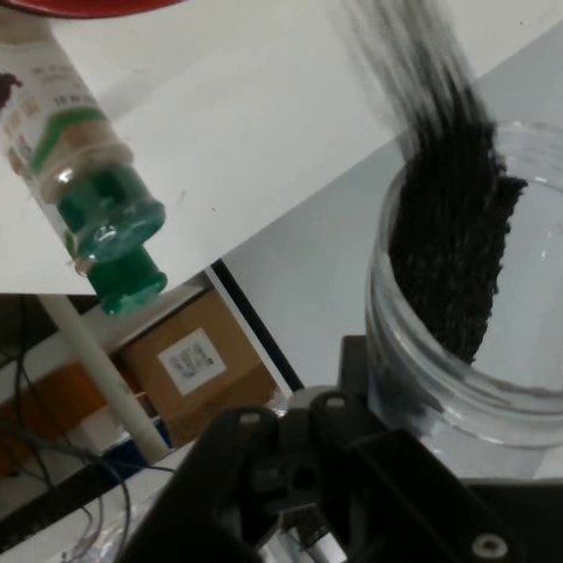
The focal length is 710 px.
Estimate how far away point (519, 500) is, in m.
0.11
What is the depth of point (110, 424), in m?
1.24
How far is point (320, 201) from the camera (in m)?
1.16
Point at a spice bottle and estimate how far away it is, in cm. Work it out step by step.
Pixel: (56, 129)
Endpoints: (17, 155), (97, 103)
Size in the image = √((97 − 17)² + (155 − 103)²) = 95 px
Physical size ≈ 3.6 cm
Depth = focal length × physical size ÷ size in the image = 710 × 3.6 ÷ 95 = 26.9 cm
